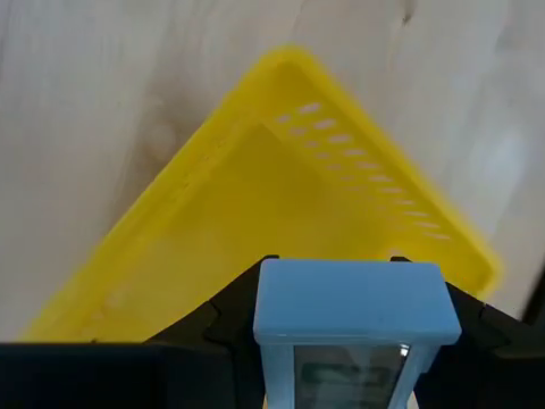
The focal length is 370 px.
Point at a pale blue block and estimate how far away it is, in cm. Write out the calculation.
Pixel: (354, 307)
Edges: (254, 334), (460, 334)
Span in the image = 460 - 254 = 206 px
Real span ≈ 3.5 cm
Distance = focal length · real span / span in the image = 370 · 3.5 / 206 = 6.3 cm
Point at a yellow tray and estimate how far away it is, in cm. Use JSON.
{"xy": [274, 216], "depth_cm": 16.5}
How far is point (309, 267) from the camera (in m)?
0.070
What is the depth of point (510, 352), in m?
0.056
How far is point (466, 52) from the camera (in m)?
0.174
